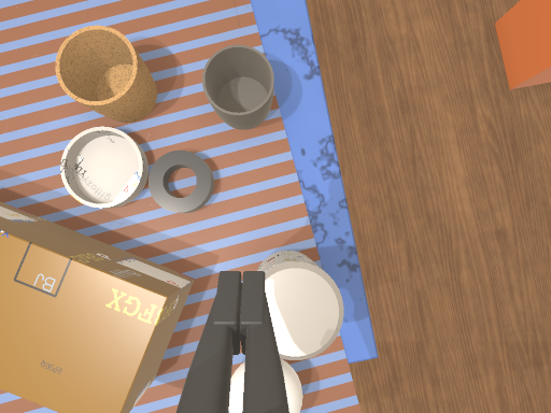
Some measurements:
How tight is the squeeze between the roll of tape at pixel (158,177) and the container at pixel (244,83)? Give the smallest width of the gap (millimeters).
Roughly 42 millimeters
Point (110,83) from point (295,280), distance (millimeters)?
Roughly 273 millimeters
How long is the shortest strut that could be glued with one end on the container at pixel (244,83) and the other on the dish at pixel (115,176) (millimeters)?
Roughly 81 millimeters
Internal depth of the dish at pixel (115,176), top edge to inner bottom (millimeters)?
Roughly 17 millimeters
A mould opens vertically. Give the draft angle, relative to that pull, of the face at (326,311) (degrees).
Roughly 90°
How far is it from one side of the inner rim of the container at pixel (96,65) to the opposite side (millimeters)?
Roughly 61 millimeters
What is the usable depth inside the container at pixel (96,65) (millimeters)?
Roughly 60 millimeters
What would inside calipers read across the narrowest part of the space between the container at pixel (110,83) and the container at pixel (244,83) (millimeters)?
Roughly 53 millimeters
